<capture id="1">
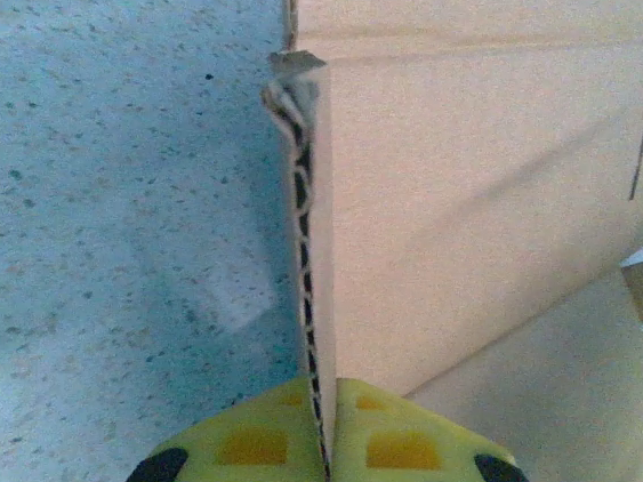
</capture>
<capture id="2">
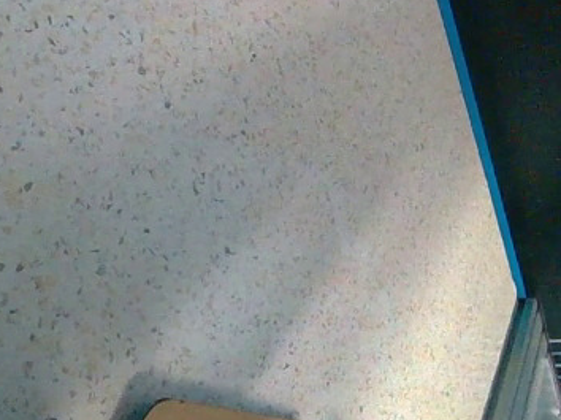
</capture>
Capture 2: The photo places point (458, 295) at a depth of 51.6 cm.
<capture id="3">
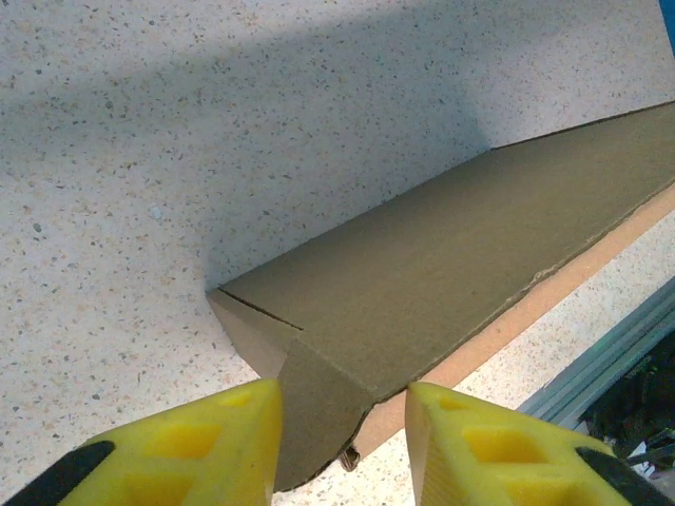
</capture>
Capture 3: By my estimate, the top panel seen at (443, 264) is 15.0 cm from the camera.
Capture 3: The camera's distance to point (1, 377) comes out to 22.6 cm.
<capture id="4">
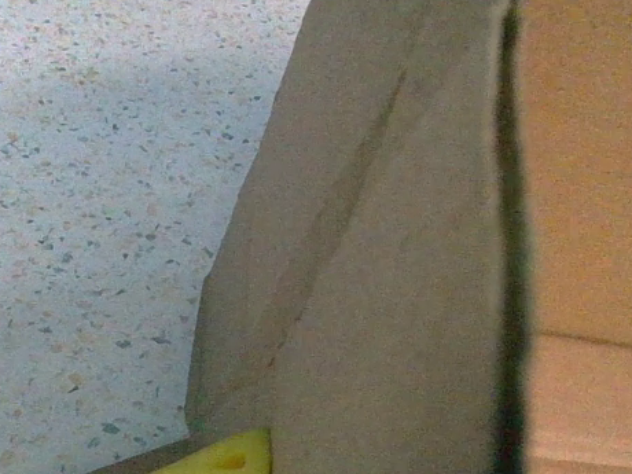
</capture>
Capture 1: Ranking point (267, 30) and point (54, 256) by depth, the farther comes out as point (267, 30).
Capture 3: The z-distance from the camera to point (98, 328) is 24.6 cm.
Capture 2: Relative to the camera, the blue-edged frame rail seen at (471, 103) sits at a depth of 63.9 cm.
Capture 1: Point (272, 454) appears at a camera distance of 7.0 cm.
